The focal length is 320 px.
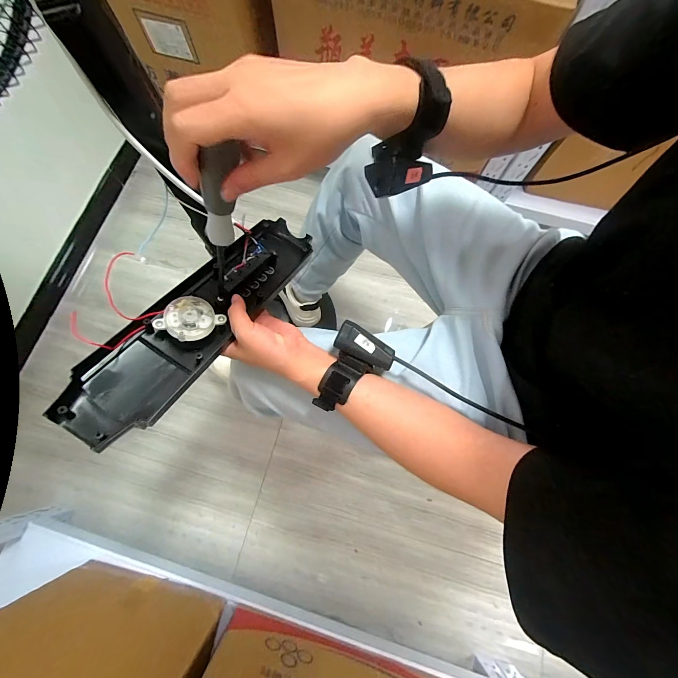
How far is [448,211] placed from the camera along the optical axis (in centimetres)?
48.3

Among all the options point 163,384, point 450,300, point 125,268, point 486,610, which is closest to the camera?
point 163,384

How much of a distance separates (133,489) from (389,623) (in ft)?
2.56

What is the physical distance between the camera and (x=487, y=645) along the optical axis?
82.0 cm

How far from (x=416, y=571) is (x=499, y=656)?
0.932ft

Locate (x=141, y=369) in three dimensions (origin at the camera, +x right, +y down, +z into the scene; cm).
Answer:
(-21.6, 3.4, 34.9)

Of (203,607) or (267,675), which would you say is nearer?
(267,675)

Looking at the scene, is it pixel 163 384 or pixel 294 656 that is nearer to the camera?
pixel 163 384

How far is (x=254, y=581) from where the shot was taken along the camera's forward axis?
80.2cm

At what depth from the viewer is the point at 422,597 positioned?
0.83 meters

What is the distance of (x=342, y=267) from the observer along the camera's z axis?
77.0 centimetres

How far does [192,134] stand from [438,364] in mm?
344

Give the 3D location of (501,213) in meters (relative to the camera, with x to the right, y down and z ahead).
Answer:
(0.249, -0.191, 0.485)

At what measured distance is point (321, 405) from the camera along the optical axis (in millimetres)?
348

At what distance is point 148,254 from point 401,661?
1333mm

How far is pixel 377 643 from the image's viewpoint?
72.5 cm

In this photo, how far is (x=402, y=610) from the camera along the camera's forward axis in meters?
0.82

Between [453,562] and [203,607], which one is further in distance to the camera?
[453,562]

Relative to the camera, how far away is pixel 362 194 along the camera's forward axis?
21.26 inches

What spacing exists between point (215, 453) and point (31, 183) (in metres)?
1.09

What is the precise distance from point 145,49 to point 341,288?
827 millimetres

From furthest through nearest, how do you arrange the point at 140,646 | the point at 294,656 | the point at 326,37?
the point at 326,37
the point at 294,656
the point at 140,646

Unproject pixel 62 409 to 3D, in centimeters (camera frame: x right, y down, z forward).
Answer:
(-25.1, 6.4, 28.9)
